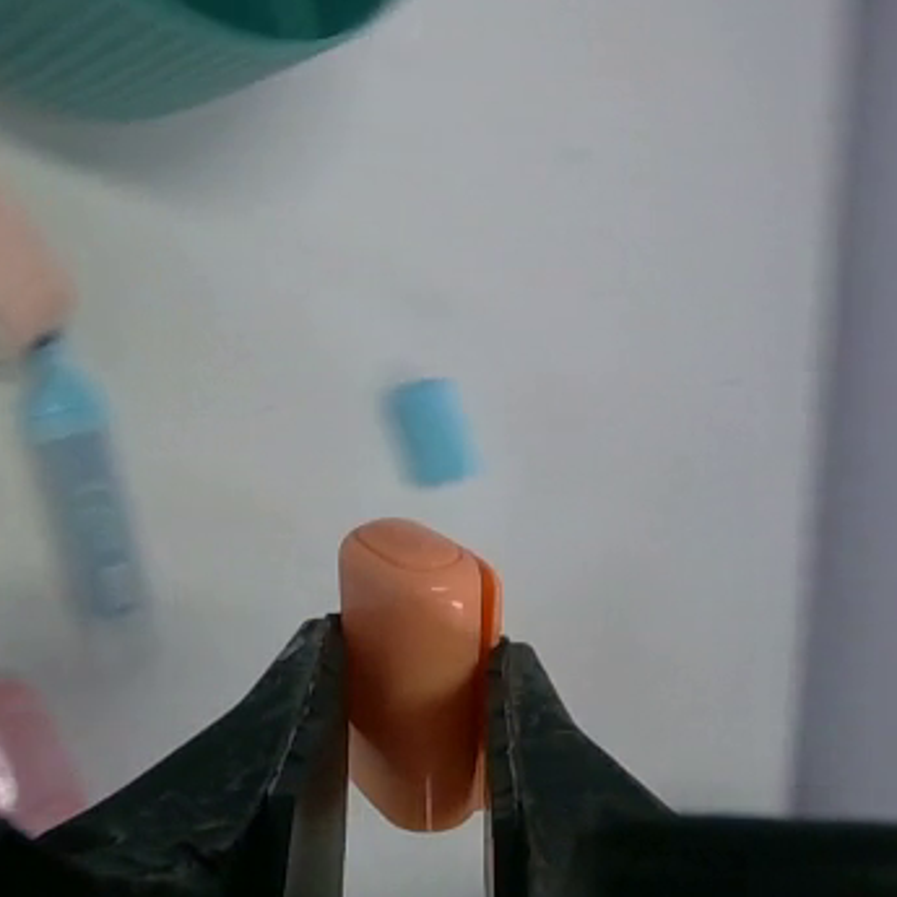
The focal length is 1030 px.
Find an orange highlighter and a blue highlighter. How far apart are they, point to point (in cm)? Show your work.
Orange highlighter: pixel (419, 596), depth ≈ 13.1 cm
Blue highlighter: pixel (61, 409), depth ≈ 31.7 cm
Difference across the image ≈ 12.9 cm
Depth difference = 31.7 − 13.1 = 18.6 cm
Straight-line distance = √(difference across the image² + depth difference²) = √(12.9² + 18.6²) = 22.6 cm
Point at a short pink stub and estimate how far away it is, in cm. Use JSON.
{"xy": [22, 773], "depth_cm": 30.3}
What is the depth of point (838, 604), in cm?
70.5
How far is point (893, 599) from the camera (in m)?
0.682
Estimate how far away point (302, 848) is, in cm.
10.4
